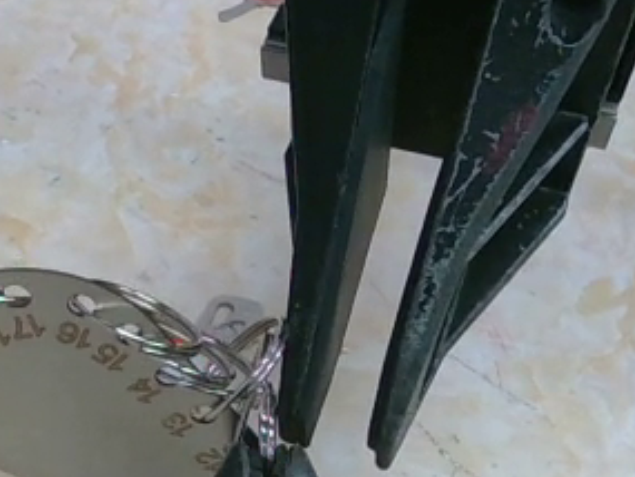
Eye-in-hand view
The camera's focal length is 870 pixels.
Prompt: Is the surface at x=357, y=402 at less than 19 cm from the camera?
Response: No

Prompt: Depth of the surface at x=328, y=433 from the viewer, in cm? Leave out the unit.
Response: 29

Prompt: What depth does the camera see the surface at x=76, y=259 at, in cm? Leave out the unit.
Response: 33

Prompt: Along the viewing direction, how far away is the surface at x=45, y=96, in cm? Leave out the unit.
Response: 41

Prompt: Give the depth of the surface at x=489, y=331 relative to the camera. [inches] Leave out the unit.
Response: 13

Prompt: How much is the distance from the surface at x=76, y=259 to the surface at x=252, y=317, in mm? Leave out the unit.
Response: 72

